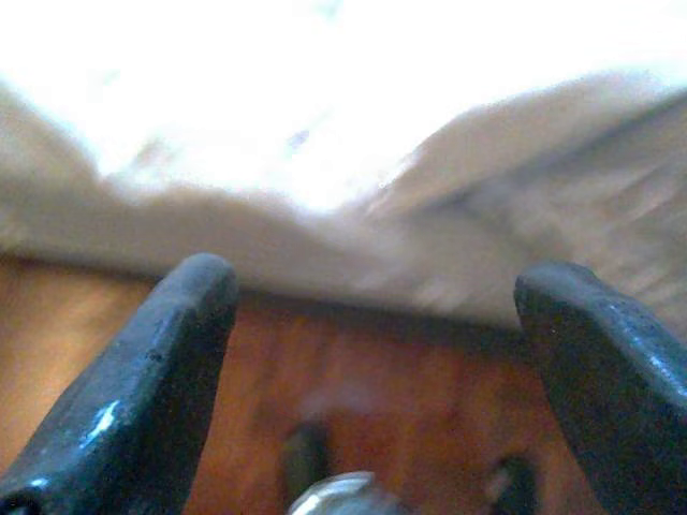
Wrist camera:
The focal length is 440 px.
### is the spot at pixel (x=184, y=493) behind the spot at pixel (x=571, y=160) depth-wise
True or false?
false

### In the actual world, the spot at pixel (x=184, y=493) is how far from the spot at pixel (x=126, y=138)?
22.2 cm

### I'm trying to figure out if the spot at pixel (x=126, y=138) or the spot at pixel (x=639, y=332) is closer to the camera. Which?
the spot at pixel (x=639, y=332)

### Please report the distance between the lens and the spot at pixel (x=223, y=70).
23.4 cm

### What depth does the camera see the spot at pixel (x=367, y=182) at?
24.4 cm

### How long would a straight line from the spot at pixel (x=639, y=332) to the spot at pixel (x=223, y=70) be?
23.2 cm

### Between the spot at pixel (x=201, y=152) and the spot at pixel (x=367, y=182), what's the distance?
9.4 cm

